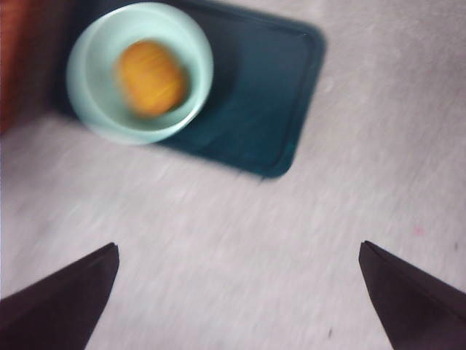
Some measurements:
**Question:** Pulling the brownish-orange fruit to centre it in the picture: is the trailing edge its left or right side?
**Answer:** left

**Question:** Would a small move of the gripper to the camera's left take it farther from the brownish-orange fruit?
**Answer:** no

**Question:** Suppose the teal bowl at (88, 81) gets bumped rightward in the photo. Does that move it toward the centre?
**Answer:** yes

